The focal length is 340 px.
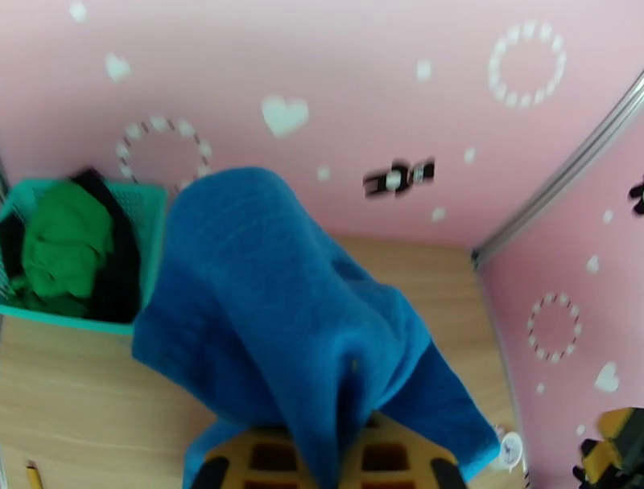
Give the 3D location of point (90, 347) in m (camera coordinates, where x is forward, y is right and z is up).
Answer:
(0.431, -0.387, -0.157)

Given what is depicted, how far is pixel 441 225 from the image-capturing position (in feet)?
2.575

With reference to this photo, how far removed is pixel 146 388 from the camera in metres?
0.439

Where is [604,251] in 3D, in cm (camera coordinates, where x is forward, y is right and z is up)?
(54.4, 61.7, 0.1)

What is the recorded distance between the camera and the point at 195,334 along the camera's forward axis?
0.084 metres

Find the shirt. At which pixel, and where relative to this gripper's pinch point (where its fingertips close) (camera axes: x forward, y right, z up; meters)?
(282, 322), offset (-0.022, -0.012, 0.034)

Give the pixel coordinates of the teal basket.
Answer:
(149, 234)

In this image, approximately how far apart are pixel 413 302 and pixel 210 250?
0.686 m

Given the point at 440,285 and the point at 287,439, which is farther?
the point at 440,285

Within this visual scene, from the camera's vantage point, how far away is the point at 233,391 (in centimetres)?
7.9

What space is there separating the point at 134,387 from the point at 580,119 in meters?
0.978

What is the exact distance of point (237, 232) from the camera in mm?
79

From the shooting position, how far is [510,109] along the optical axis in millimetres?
495

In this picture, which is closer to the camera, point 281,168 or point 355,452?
point 355,452

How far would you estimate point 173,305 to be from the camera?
86 millimetres

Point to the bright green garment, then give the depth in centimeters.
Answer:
(64,242), 41.4 centimeters

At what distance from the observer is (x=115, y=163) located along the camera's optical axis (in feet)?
1.533

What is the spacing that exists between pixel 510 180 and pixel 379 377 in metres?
0.747

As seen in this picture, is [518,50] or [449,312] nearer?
[518,50]

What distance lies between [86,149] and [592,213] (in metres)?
1.015
